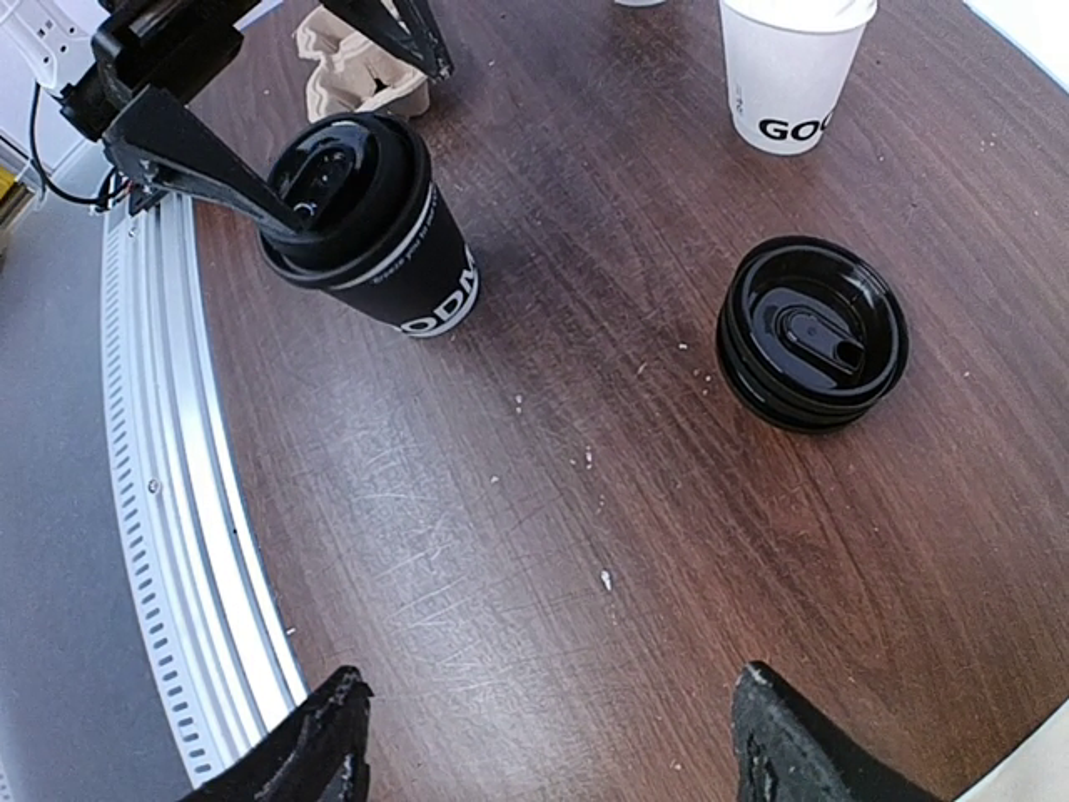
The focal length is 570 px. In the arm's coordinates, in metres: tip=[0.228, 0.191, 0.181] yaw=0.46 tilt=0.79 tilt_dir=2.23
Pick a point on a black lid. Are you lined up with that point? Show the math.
Black lid: pixel (810, 329)
Going straight down, the gripper lands at: (625, 635)
Error right in the image: about 0.099 m
Error up in the image: about 0.132 m
Image right, in the arm's axes = (cos(yaw), sin(yaw)) = (cos(0.46), sin(0.46)) = (0.896, 0.444)
Image up, in the arm's axes = (-sin(yaw), cos(yaw)) = (-0.444, 0.896)
Move = error right * image right + error up * image up = 0.099 * (0.896, 0.444) + 0.132 * (-0.444, 0.896) = (0.030, 0.162) m
New position = tip + move = (0.228, 0.191) + (0.030, 0.162) = (0.258, 0.353) m
Distance to move = sqrt(0.030^2 + 0.162^2) = 0.165 m
Lined up (within 0.02 m)? 0.165 >= 0.02, so no
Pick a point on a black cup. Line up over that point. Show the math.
Black cup: pixel (379, 246)
Going straight down, the gripper lands at: (625, 635)
Error right in the image: about -0.079 m
Error up in the image: about 0.152 m
Image right, in the arm's axes = (cos(yaw), sin(yaw)) = (cos(0.46), sin(0.46)) = (0.896, 0.444)
Image up, in the arm's axes = (-sin(yaw), cos(yaw)) = (-0.444, 0.896)
Move = error right * image right + error up * image up = -0.079 * (0.896, 0.444) + 0.152 * (-0.444, 0.896) = (-0.138, 0.101) m
New position = tip + move = (0.228, 0.191) + (-0.138, 0.101) = (0.090, 0.292) m
Distance to move = sqrt((-0.138)^2 + 0.101^2) = 0.171 m
Lined up already (within 0.02 m)? 0.171 >= 0.02, so no
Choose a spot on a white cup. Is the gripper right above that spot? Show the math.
White cup: pixel (789, 49)
Going straight down, the gripper lands at: (625, 635)
Error right in the image: about 0.111 m
Error up in the image: about 0.258 m
Image right, in the arm's axes = (cos(yaw), sin(yaw)) = (cos(0.46), sin(0.46)) = (0.896, 0.444)
Image up, in the arm's axes = (-sin(yaw), cos(yaw)) = (-0.444, 0.896)
Move = error right * image right + error up * image up = 0.111 * (0.896, 0.444) + 0.258 * (-0.444, 0.896) = (-0.015, 0.280) m
New position = tip + move = (0.228, 0.191) + (-0.015, 0.280) = (0.213, 0.471) m
Distance to move = sqrt((-0.015)^2 + 0.280^2) = 0.280 m
Lined up (within 0.02 m)? 0.280 >= 0.02, so no
